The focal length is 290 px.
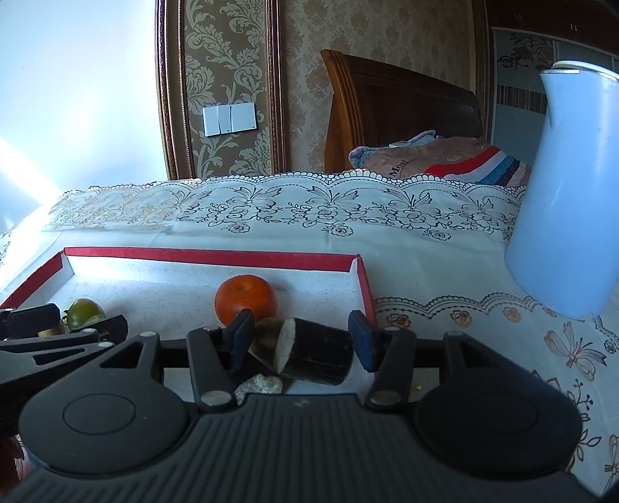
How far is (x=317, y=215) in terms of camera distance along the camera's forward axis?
0.37 m

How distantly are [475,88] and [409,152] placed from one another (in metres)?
1.72

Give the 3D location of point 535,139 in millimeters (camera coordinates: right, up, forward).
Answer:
(2570, 1169, 2234)

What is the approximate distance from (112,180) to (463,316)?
2.940 feet

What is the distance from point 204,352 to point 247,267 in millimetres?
157

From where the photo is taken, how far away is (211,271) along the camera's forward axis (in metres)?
0.24

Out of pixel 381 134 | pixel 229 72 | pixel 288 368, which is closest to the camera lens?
pixel 288 368

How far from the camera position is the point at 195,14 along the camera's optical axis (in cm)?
59.0

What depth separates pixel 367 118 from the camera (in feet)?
3.50

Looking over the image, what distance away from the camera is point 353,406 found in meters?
0.05

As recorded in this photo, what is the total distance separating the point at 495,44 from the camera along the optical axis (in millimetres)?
2076

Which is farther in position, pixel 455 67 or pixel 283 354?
pixel 455 67

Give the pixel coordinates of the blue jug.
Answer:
[569,194]

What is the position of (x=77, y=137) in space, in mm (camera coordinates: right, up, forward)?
(-641, 311, 598)

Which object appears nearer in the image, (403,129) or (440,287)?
(440,287)

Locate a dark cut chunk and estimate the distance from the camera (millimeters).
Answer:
[315, 356], 122 millimeters

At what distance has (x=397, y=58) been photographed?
1.24 m

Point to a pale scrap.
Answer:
(259,384)

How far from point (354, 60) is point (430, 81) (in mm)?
703

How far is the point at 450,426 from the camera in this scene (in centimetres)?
4.3
